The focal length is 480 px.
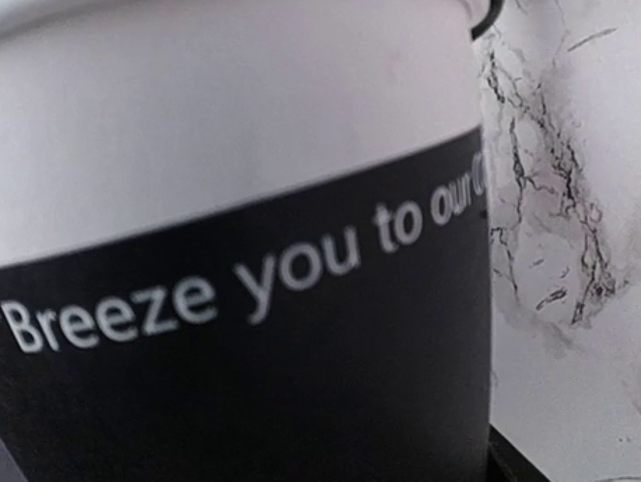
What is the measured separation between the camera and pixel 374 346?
51 mm

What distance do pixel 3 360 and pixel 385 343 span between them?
4.3cm

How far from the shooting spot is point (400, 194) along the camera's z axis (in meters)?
0.050

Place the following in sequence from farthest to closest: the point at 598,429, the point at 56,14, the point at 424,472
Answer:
the point at 598,429 > the point at 424,472 > the point at 56,14

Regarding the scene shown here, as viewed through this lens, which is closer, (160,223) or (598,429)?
(160,223)

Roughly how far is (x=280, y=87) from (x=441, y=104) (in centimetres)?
2.1

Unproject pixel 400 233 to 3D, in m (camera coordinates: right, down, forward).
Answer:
(0.009, -0.001, 0.051)

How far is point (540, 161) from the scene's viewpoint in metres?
0.184

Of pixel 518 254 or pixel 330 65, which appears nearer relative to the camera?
pixel 330 65

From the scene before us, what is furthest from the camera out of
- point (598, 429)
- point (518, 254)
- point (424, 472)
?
point (518, 254)

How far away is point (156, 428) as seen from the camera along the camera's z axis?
4.6 cm

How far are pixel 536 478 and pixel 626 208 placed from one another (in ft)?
0.435

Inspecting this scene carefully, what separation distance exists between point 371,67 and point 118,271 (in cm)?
3.2

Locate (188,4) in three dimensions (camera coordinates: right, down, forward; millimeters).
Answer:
(-12, -21, 38)

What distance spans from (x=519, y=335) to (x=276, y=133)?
153 millimetres

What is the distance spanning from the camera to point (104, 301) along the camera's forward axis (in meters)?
0.042

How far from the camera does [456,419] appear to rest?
0.064 m

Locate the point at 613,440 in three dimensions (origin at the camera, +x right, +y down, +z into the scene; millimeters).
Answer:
(102, 71, 138)

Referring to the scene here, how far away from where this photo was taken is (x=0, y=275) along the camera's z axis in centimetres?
4.2

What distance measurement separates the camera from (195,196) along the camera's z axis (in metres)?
0.042

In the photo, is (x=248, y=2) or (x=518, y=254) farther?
(x=518, y=254)

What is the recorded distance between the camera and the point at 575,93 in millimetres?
185

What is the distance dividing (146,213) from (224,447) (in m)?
0.026
